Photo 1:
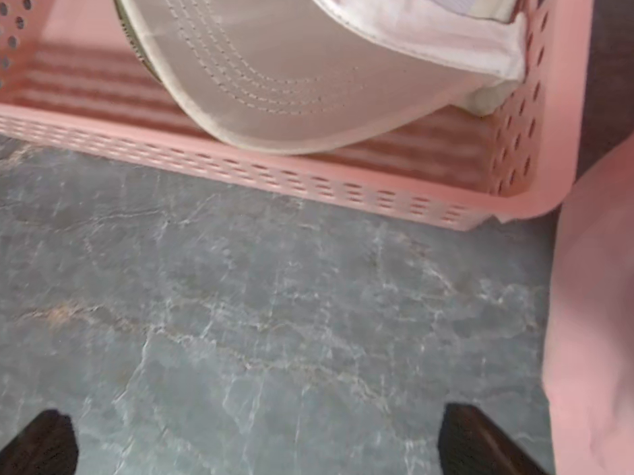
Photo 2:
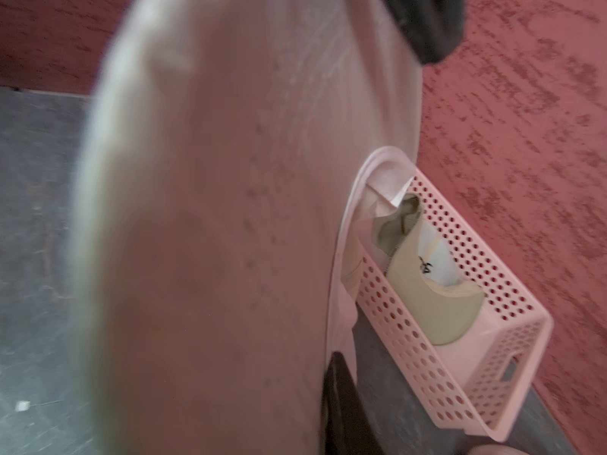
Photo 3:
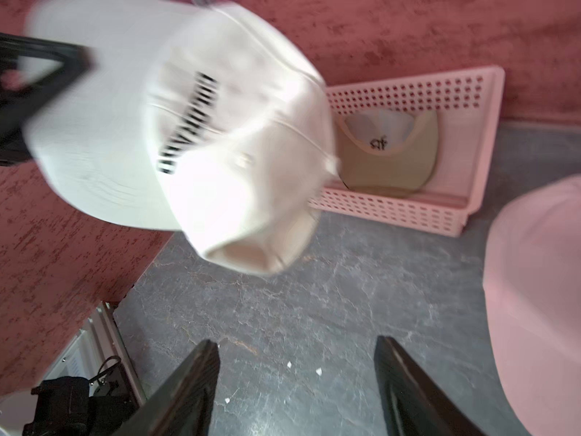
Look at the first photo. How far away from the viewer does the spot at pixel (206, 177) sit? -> ~26.9 centimetres
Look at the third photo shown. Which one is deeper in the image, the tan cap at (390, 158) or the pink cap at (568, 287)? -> the tan cap
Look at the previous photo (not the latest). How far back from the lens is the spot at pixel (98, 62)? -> ~46.1 centimetres
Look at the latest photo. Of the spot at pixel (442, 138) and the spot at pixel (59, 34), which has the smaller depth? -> the spot at pixel (59, 34)
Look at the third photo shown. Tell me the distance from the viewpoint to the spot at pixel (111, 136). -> ~18.0 centimetres
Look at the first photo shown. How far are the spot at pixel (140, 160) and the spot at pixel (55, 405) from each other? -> ~14.3 centimetres
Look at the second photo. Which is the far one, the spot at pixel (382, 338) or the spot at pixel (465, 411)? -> the spot at pixel (382, 338)
